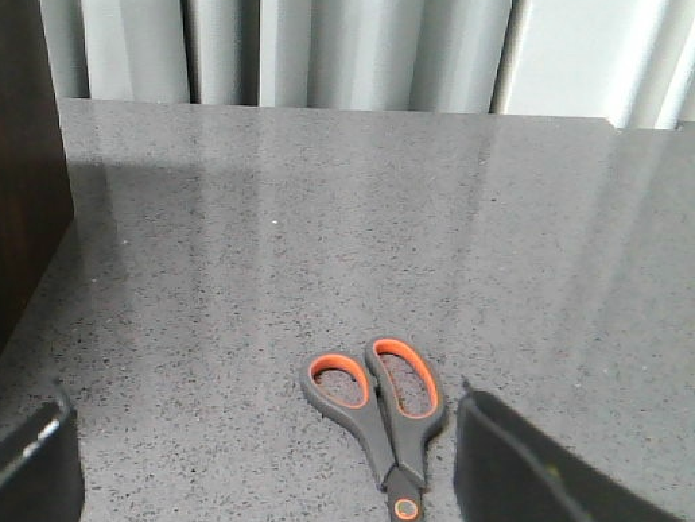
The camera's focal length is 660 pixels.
Q1. In which lateral direction, left or right, does the scissors at (393, 435) sit relative to the gripper?
A1. right

Q2. how far ahead of the gripper tips is the scissors at (393, 435) along its axis
I need it in mm. Just the number.
A2. 189

